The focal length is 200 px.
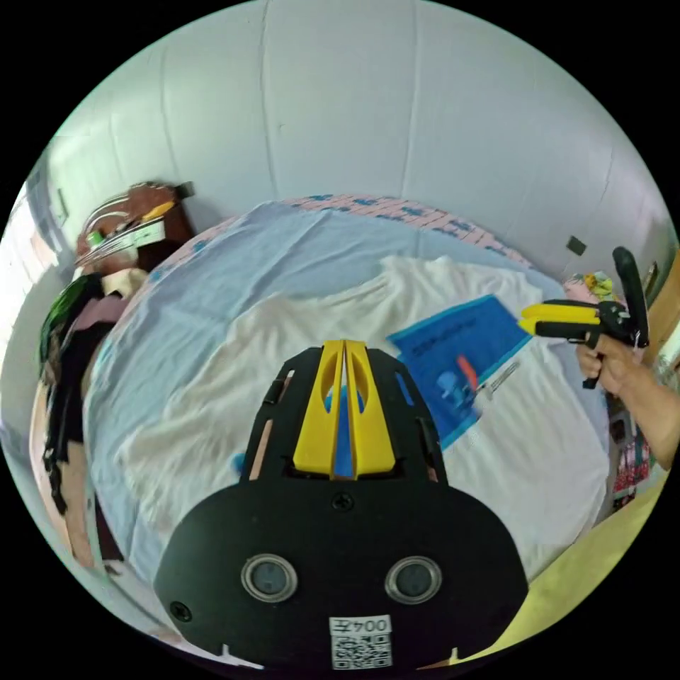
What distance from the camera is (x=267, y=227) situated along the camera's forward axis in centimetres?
61.1

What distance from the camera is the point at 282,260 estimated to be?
49.6 cm

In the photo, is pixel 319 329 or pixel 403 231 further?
pixel 403 231

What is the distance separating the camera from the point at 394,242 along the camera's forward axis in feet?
1.85

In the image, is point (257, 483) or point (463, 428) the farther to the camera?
point (463, 428)

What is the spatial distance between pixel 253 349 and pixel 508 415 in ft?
1.56

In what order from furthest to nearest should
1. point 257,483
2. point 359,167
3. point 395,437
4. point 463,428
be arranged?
point 359,167 > point 463,428 > point 395,437 > point 257,483

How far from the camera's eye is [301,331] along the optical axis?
1.182 feet

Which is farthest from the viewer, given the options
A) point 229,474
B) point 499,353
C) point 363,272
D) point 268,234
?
point 268,234

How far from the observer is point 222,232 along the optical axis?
62.3 cm

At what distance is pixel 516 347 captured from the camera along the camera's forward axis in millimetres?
353

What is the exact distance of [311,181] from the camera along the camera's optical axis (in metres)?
0.83

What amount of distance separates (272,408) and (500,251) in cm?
100.4

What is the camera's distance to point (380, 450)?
2.54 inches

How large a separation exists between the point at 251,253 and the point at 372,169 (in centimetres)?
76.1

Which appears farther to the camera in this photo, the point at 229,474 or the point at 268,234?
the point at 268,234

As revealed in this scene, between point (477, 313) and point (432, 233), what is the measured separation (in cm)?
43.2

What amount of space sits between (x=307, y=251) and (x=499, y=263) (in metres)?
0.70

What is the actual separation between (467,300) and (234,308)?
538 millimetres

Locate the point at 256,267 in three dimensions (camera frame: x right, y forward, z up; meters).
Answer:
(-0.232, 0.481, 0.208)

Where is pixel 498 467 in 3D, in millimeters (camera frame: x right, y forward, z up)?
(252, 229, -197)

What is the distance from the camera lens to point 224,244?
544 millimetres

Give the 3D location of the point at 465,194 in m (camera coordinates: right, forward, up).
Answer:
(0.639, 0.751, 0.792)
